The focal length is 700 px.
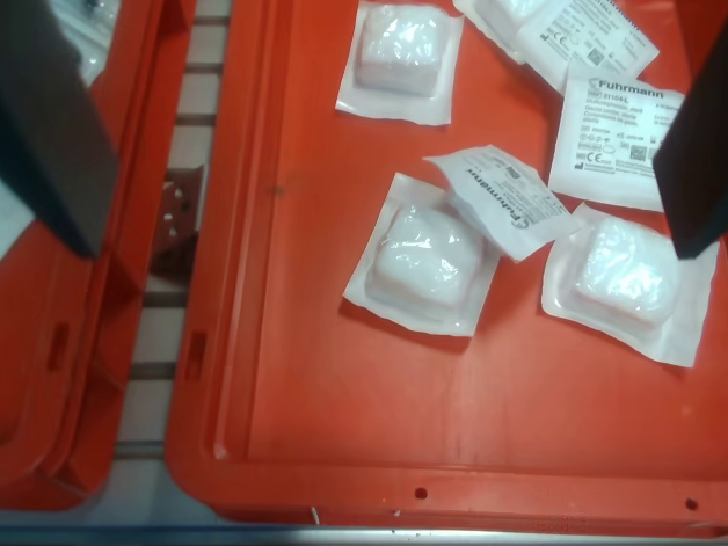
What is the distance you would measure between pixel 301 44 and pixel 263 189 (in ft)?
0.430

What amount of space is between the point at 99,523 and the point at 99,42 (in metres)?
0.288

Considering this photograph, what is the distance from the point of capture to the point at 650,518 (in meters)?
0.267

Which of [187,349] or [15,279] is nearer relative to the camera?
[187,349]

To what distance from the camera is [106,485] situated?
34.2 centimetres

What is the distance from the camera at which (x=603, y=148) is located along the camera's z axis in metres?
0.394

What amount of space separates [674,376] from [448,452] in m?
0.125

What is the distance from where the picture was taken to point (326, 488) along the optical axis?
26.8cm

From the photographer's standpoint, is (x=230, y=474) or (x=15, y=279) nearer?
(x=230, y=474)

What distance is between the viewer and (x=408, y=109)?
433 mm

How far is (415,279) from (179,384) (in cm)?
13.0

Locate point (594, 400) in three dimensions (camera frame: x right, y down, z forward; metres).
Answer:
(0.117, 0.065, 0.361)

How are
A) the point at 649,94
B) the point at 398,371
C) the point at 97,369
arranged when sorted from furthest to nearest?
the point at 649,94, the point at 398,371, the point at 97,369

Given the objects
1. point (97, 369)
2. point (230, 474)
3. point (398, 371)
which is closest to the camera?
point (230, 474)

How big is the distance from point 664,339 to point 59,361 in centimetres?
29.0

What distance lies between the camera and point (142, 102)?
35.9 centimetres

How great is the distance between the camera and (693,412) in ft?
1.181

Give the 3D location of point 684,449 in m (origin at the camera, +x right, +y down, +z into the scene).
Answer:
(0.158, 0.087, 0.352)

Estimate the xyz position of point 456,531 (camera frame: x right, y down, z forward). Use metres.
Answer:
(0.043, 0.121, 0.335)

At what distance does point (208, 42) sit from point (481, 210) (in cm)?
23.0

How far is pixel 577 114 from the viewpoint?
400 millimetres

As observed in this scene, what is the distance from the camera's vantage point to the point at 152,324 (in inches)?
14.85
